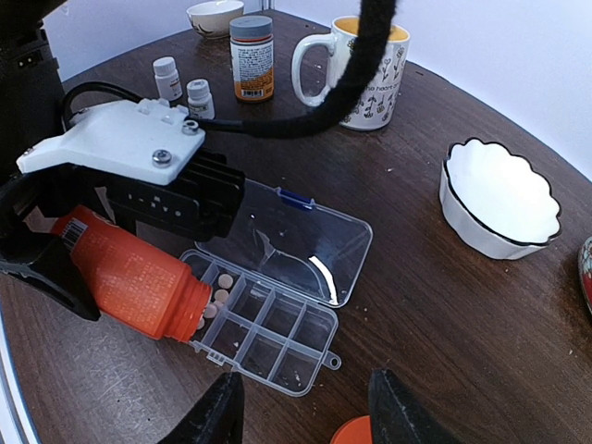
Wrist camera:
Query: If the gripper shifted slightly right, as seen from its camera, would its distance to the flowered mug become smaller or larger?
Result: smaller
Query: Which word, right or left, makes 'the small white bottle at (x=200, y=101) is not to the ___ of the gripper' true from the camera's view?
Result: right
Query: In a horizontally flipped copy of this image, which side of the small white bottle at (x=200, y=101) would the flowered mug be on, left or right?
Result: left
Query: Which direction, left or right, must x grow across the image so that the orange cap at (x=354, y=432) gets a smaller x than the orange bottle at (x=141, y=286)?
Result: left
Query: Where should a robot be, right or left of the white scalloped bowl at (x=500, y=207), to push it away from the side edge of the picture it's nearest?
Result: right
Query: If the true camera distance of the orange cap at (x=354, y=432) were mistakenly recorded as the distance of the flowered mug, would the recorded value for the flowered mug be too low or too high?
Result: too low
